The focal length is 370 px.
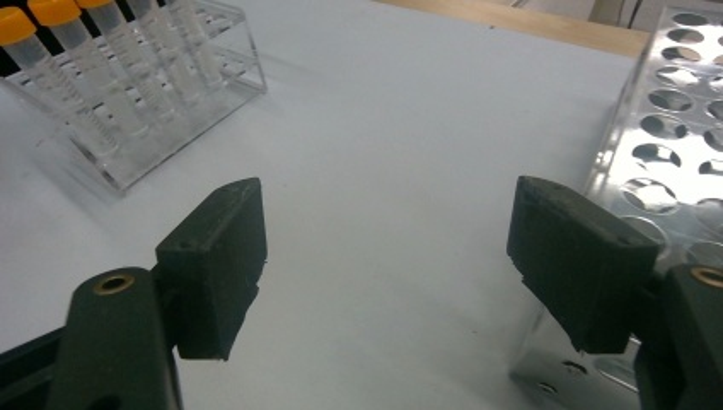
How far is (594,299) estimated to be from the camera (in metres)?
0.071

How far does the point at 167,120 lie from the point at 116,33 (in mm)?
64

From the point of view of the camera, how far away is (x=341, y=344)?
0.189 meters

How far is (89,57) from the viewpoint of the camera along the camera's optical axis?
0.737 ft

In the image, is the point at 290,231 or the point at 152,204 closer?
the point at 290,231

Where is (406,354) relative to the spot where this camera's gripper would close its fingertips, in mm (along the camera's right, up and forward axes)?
(14, -68, 71)

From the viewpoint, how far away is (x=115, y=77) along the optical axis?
239 mm

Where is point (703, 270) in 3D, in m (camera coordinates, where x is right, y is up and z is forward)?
(0.061, -0.012, 0.065)

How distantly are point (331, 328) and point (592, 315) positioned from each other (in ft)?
0.472

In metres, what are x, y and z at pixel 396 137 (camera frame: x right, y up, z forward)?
(0.027, 0.052, 0.287)

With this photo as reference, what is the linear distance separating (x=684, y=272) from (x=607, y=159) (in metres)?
0.113

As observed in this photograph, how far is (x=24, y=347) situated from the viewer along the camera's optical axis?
0.204ft

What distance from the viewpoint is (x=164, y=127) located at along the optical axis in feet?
0.911

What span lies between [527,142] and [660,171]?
0.125 metres

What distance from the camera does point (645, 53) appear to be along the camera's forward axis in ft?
0.712

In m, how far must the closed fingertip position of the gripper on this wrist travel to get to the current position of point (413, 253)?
0.112

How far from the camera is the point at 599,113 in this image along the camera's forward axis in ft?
0.936

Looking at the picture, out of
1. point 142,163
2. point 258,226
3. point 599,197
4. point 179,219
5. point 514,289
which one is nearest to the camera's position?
point 258,226

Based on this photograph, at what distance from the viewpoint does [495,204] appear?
0.783 ft

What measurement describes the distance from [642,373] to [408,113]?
262 millimetres

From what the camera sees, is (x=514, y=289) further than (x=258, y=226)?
Yes

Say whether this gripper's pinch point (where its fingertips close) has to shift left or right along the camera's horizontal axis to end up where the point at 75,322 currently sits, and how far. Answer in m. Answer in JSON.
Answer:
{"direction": "left", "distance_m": 0.055}

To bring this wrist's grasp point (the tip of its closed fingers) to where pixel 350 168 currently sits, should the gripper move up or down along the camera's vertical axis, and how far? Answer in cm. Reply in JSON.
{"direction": "up", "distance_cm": 3.3}

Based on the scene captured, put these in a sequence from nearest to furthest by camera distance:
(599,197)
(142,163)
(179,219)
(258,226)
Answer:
1. (258,226)
2. (599,197)
3. (179,219)
4. (142,163)

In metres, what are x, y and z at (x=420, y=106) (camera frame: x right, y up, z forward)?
(0.049, 0.082, 0.310)

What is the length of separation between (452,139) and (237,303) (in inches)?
9.13

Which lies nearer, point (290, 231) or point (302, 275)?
point (302, 275)
